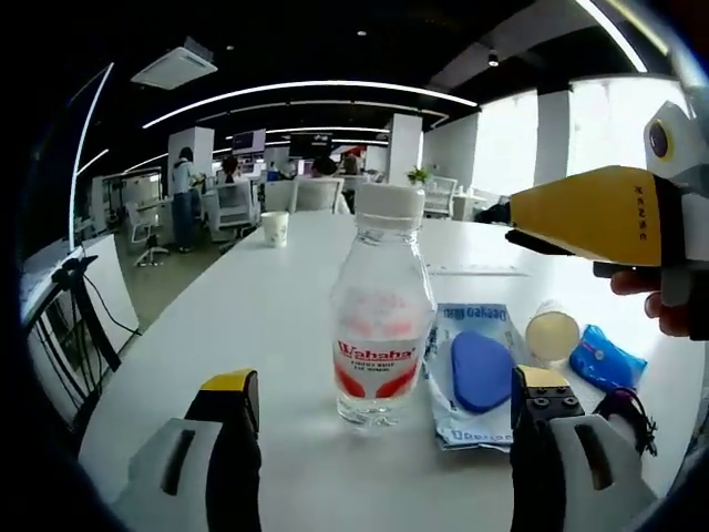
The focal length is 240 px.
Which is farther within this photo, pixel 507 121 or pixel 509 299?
pixel 507 121

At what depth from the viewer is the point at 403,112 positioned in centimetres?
441.3

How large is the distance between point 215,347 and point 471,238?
2.530 feet

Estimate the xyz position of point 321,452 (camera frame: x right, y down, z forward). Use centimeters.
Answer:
(-4.2, 13.6, 13.7)

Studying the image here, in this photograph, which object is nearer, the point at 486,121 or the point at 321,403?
the point at 321,403

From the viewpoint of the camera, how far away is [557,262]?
616 mm

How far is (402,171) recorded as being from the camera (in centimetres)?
474.3

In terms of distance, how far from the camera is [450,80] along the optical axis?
2.76 m

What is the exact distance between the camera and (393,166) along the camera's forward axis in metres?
4.68

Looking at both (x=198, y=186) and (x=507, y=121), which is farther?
(x=507, y=121)

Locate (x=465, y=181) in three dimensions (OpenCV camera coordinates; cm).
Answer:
(168.2, -174.6, 397.3)

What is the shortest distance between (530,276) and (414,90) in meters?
4.23

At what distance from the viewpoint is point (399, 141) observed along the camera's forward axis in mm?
4483

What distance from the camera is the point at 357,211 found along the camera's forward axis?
0.10 metres

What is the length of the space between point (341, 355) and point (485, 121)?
461.4 centimetres

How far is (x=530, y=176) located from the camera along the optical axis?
255.3 centimetres

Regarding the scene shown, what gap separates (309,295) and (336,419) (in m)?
0.22

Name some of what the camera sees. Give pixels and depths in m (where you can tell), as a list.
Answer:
- white table (255,321): 0.279 m
- small cream-lidded round container (552,333): 0.223 m
- blue wrapped pack (604,357)
- clear water bottle (382,316)
- paper cup (275,228): 0.526 m
